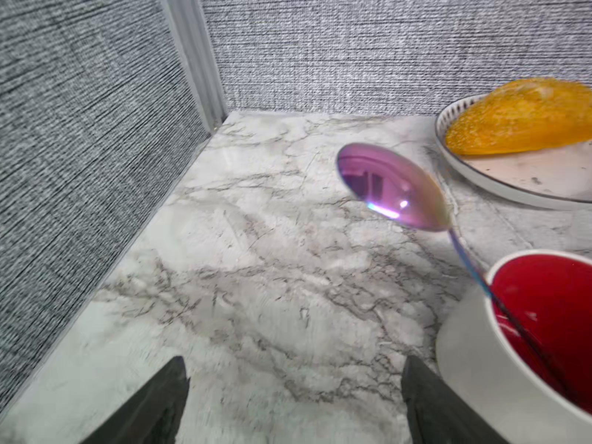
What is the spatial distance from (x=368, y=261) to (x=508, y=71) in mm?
382

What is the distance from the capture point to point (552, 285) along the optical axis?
0.150 metres

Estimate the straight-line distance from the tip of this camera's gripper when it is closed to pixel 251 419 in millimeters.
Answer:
104

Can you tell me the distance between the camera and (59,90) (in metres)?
0.253

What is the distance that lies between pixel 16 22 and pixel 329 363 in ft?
1.256

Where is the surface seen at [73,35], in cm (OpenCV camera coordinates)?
(-23.9, -18.6, 26.1)

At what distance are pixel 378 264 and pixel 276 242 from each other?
0.101 meters

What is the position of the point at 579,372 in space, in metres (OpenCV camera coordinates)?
(0.170, 0.085, 0.152)

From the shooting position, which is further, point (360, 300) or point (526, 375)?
point (360, 300)

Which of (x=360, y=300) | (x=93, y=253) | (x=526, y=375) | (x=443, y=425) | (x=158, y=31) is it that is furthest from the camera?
(x=158, y=31)

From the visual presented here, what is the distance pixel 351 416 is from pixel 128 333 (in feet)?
0.610

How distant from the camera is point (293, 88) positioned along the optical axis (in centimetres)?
45.3

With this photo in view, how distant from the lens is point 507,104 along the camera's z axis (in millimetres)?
269

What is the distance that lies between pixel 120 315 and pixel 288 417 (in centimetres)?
16.5

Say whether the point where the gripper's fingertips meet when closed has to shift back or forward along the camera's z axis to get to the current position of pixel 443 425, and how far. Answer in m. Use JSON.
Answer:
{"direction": "back", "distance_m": 0.026}

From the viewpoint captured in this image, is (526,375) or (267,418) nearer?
(526,375)

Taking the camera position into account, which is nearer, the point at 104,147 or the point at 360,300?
the point at 360,300

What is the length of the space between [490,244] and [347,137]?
0.711 feet

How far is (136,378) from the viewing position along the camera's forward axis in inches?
7.16

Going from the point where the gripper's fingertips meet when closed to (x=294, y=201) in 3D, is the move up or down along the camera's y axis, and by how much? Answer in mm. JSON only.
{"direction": "up", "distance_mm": 74}

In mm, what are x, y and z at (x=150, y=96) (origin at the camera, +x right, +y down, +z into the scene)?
(-213, -171, 358)

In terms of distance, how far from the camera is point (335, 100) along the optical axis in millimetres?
449

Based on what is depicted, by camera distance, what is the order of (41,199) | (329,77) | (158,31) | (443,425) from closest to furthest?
(443,425), (41,199), (158,31), (329,77)

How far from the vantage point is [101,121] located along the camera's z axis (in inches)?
11.68

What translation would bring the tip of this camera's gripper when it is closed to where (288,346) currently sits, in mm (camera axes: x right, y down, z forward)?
(-3, 39, 97)

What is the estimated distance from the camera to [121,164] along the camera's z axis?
0.324 metres

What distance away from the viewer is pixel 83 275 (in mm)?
282
